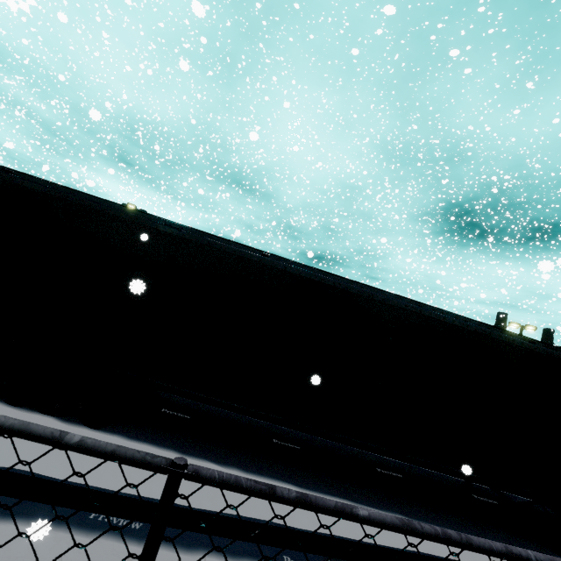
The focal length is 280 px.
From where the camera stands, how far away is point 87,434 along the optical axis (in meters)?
4.35

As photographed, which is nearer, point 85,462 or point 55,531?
point 55,531

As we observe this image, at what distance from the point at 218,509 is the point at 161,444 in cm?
163

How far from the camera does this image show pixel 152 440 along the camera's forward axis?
4738 millimetres

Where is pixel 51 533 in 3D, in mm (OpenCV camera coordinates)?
(-2551, 2814, 3121)

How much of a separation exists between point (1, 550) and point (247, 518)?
2.91m

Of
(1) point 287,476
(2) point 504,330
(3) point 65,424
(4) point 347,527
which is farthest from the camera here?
(2) point 504,330

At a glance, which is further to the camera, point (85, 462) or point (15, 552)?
point (85, 462)

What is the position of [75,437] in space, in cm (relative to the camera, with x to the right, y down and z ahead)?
(-57, 44, 78)

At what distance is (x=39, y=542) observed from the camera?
2.99m

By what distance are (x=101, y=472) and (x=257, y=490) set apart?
13.2 feet

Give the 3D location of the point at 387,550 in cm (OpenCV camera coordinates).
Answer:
(151, 379, 394)

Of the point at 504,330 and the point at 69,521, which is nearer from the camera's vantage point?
the point at 69,521

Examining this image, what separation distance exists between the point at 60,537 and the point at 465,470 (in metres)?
5.60

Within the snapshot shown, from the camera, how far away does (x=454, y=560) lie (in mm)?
4891

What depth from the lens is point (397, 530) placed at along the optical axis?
0.85 meters

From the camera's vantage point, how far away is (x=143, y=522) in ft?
11.9

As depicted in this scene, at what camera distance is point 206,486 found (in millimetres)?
3982

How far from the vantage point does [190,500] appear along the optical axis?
3615 mm

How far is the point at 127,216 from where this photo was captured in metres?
5.07

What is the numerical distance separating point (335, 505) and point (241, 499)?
157 inches

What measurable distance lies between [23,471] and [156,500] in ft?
6.07

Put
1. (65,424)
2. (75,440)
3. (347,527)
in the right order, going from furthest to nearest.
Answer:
1. (65,424)
2. (347,527)
3. (75,440)
